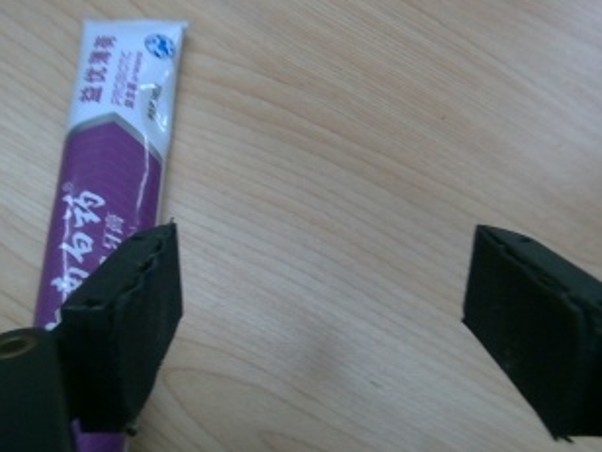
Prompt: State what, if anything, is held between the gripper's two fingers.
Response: Nothing is held between the fingers; they are open with only bare table visible between them.

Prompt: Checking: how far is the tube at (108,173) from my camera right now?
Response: Approximately 0.143m.

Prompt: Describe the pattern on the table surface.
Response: It has a light wood-grain pattern with fine, curving lines.

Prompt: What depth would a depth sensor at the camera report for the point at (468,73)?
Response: It's about 0.222m away.

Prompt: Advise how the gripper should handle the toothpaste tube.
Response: Grip it gently across its narrow width so that it isn't squeezed hard enough to push out the contents.

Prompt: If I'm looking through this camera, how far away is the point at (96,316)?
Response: The depth is 0.062m.

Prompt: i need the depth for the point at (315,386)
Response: Maybe 0.151m.

